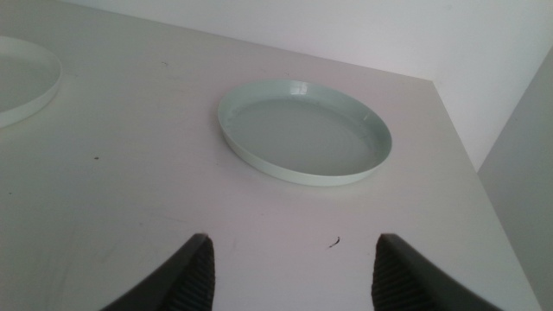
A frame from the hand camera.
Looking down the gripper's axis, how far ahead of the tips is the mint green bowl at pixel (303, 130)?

31.2 cm

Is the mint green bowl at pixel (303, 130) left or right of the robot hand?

right

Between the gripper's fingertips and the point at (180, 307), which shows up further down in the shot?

the point at (180, 307)

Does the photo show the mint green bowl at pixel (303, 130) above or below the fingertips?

above

